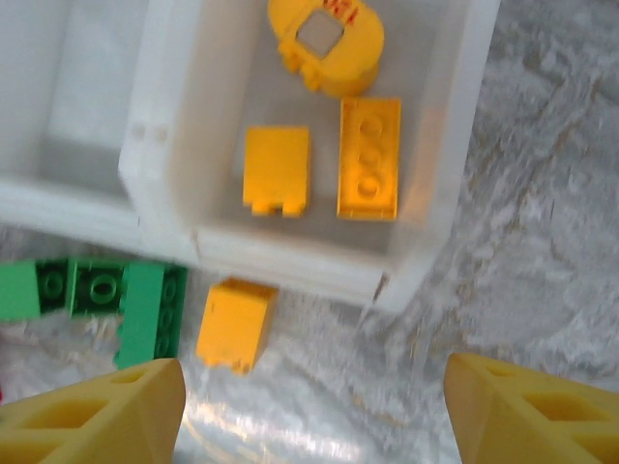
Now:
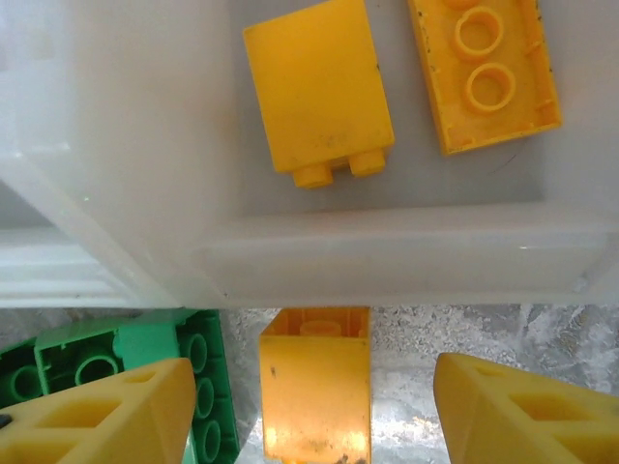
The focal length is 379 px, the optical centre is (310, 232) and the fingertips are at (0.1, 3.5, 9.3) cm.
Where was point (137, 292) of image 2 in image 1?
[152, 245]
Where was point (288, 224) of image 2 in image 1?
[242, 231]
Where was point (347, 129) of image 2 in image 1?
[284, 190]
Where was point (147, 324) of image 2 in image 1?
[148, 267]
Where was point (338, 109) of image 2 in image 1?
[282, 180]
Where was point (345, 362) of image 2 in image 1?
[253, 310]
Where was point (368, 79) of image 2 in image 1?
[300, 168]
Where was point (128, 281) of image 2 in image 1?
[150, 239]
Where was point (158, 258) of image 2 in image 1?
[173, 230]
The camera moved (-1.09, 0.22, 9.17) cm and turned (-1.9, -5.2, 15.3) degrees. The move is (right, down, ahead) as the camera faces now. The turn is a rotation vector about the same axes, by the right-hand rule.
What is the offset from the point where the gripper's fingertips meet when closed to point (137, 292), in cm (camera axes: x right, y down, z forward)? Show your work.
In image 1: (152, 245)
Lens distortion: small
Without the rotation = (152, 245) rotated by (1.9, 5.2, -15.3) degrees = (198, 268)
Parallax in x = 198 - 137 = 61 px
Pixels from centre = 198 - 310 = -112 px
Depth = (focal length · move right - pixels from centre · move ahead) / parallax = (379 · (-1.09) - (-112) · 9.17) / 61 = (-413.11 - (-1027.04)) / 61 = 613.93 / 61 = 10.1 cm
Right of the camera = (x - centre x) · depth / focal length = (137 - 310) · 10.1 / 379 = -4.6 cm
Down from the camera = (y - centre y) · depth / focal length = (292 - 232) · 10.1 / 379 = 1.6 cm
Offset = (right, down, depth) - fingertips = (-4.6, 1.6, 10.1) - (0.1, 3.5, 9.3) = (-4.7, -1.9, 0.8) cm
Between the fingers? no
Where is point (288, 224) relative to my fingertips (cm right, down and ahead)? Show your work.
In image 1: (242, 231)
Lens distortion: small, but the shift is too small to rely on once the turn is undone
Estimated depth ≈ 10.3 cm
Right of the camera = (x - centre x) · depth / focal length = (288 - 310) · 10.3 / 379 = -0.6 cm
Down from the camera = (y - centre y) · depth / focal length = (224 - 232) · 10.3 / 379 = -0.2 cm
Offset = (right, down, depth) - fingertips = (-0.6, -0.2, 10.3) - (0.1, 3.5, 9.3) = (-0.7, -3.7, 1.0) cm
Between the fingers? no
